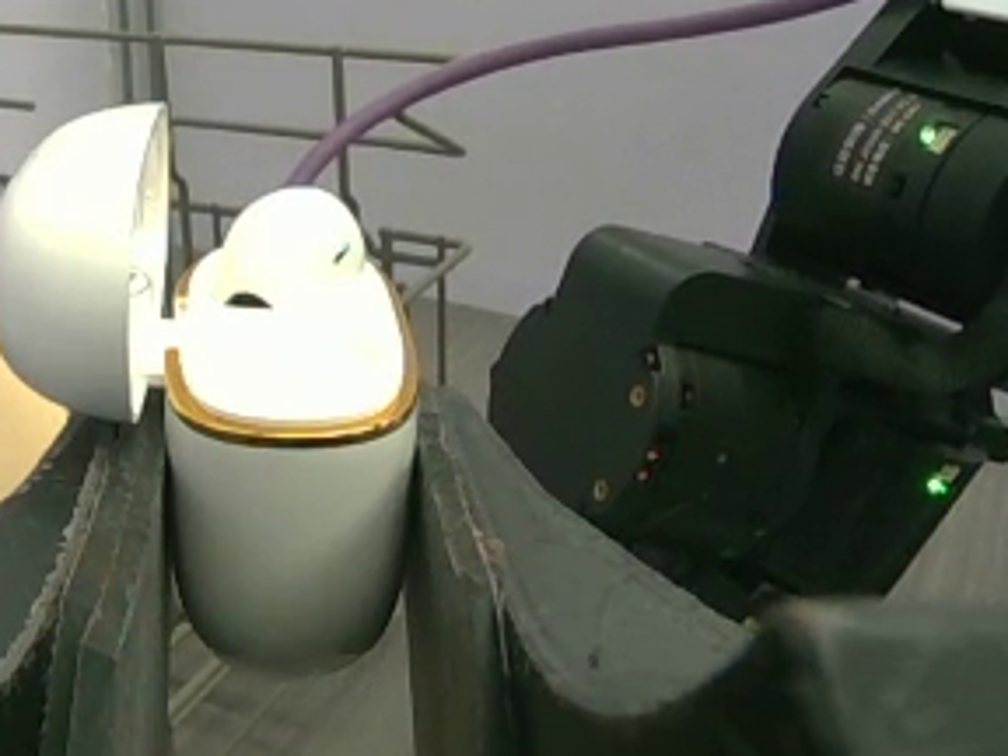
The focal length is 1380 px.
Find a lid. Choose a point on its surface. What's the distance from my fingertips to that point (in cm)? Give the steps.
Where the fingertips would meet: at (291, 411), depth ≈ 14.9 cm
Lid: at (82, 225), depth ≈ 11.8 cm
Ahead = object depth - fingertip depth = 11.8 - 14.9 = -3.1 cm
Right of the fingertips ≈ -1.7 cm
Down from the fingertips ≈ -2.0 cm
Total distance = √(ahead² + right² + down²) = √((-3.1)² + (-1.7)² + (-2.0)²) = 4.1 cm
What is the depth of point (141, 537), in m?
0.10
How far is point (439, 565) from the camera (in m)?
0.10
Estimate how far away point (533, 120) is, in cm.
91.5
